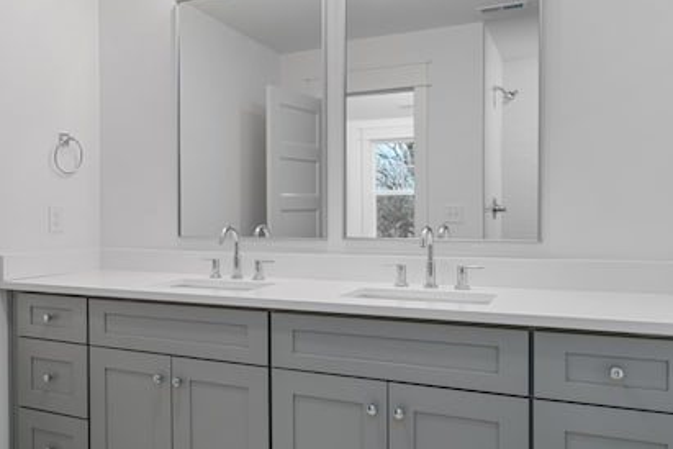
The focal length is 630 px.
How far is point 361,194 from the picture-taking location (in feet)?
8.23

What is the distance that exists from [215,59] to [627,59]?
5.21ft

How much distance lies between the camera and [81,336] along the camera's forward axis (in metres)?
2.27

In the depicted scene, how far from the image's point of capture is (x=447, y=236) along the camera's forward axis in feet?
7.81

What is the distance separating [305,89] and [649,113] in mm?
1212

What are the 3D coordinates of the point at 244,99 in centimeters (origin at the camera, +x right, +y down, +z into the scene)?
(-39, -53, 267)

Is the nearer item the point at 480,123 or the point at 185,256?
the point at 480,123

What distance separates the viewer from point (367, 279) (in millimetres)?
2471

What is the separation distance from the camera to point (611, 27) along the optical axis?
7.20ft

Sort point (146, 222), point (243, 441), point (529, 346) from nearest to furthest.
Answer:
1. point (529, 346)
2. point (243, 441)
3. point (146, 222)

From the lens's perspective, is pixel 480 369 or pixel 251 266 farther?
pixel 251 266

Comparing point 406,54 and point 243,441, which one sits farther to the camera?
point 406,54

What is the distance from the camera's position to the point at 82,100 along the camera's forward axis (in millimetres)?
2855

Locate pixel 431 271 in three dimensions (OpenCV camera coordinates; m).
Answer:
(0.33, 0.17, 2.30)

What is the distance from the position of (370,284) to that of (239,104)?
3.13 feet

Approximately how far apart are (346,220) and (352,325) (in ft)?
2.43

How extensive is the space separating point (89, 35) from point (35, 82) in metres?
0.44

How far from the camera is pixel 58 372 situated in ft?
7.66

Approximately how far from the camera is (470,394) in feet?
5.75

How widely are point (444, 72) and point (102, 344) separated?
159 centimetres

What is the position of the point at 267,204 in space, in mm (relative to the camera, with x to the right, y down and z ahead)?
(-293, -86, 2654)

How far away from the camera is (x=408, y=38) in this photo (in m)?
2.42

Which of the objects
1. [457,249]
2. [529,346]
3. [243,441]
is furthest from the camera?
[457,249]
